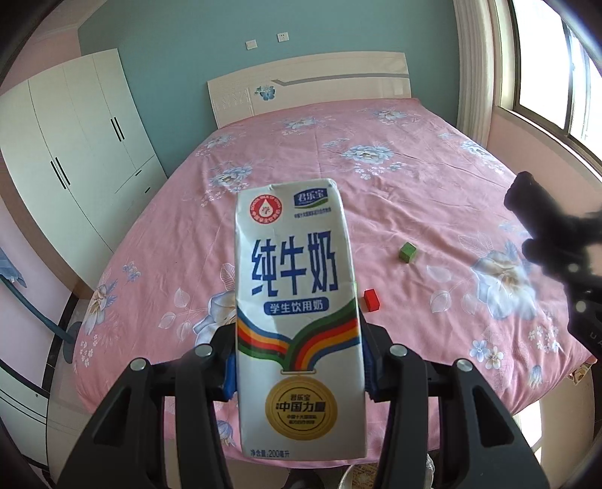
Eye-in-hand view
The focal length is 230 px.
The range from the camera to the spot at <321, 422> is 66 millimetres.
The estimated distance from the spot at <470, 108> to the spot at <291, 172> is 1837 millimetres.
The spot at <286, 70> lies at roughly 1521 millimetres from the camera.
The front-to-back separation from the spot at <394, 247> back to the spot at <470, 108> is 804 millimetres.
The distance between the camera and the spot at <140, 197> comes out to 1863 millimetres.
